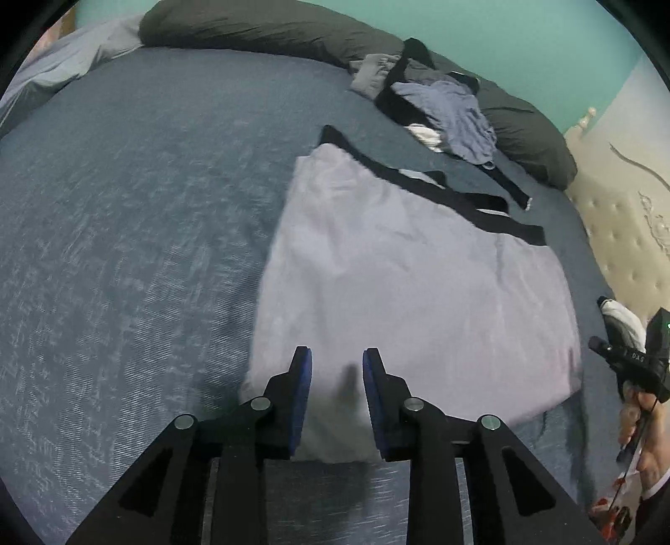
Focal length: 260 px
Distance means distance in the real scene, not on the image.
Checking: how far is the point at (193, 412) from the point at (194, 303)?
0.076 meters.
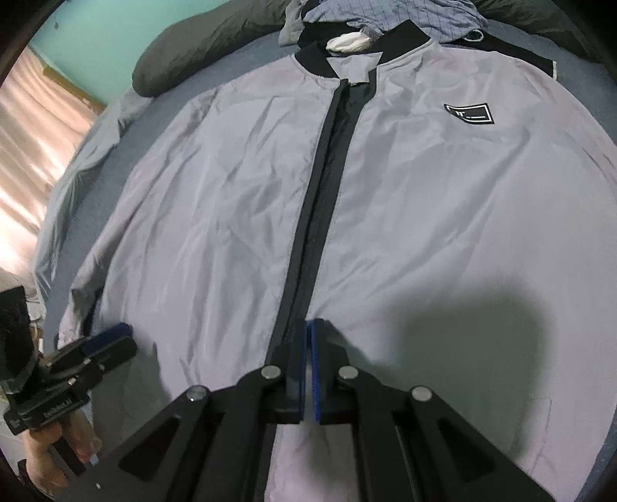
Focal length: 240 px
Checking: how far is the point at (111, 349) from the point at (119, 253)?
0.115 meters.
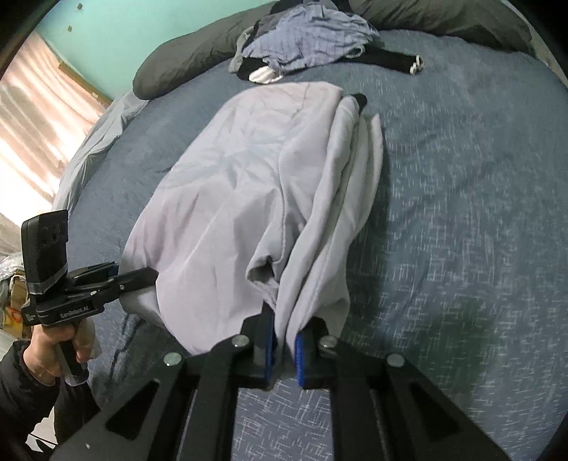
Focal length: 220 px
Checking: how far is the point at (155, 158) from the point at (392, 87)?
0.543 meters.
